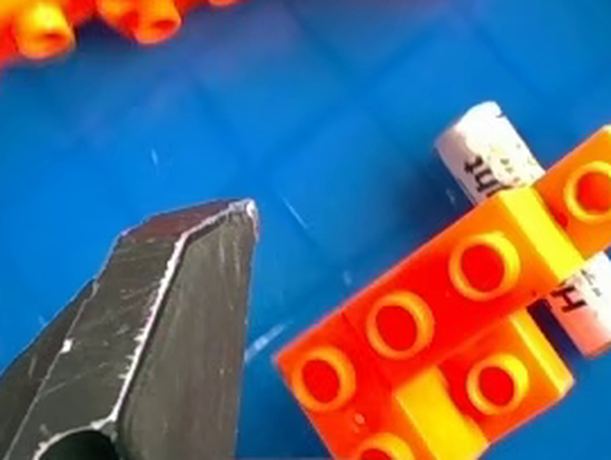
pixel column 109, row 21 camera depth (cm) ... 17.0
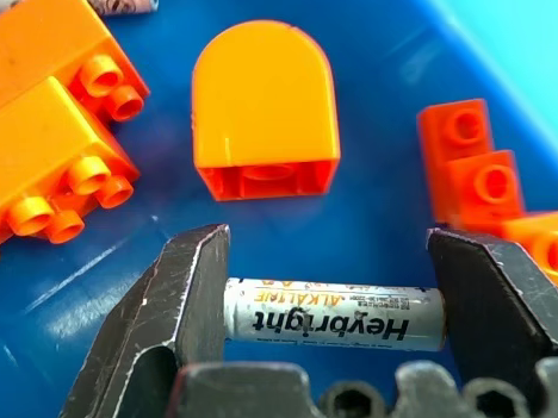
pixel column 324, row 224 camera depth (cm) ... 12.4
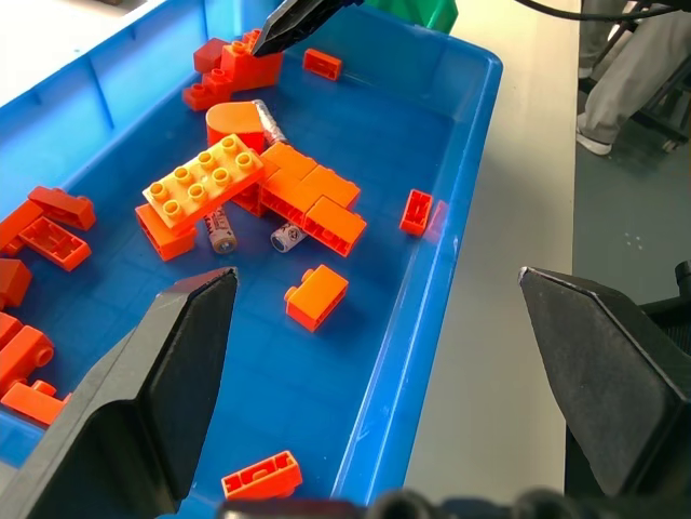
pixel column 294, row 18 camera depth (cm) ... 27.6
